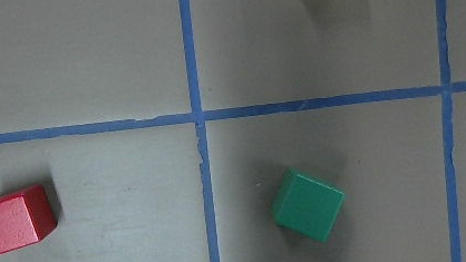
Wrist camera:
Prompt: How wide is the green block at pixel [307, 206] from the gripper's point of view? I need it in cm. Number only.
Response: 6

Prompt: Range to the red block at pixel [17, 221]? I need it in cm. Number only.
Response: 48

Prompt: How far from the camera would you say the green block at pixel [307, 206] is? I need it in cm. Number only.
Response: 46

